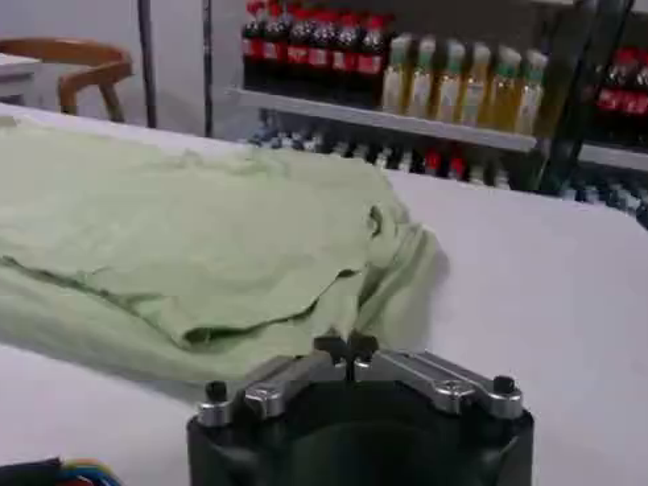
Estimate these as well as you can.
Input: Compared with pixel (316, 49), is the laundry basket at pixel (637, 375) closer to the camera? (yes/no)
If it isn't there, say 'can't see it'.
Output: can't see it
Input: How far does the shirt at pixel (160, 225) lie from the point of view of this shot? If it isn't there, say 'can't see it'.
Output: 36.9 centimeters.
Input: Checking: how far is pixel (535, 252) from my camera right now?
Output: 40.5 centimeters.
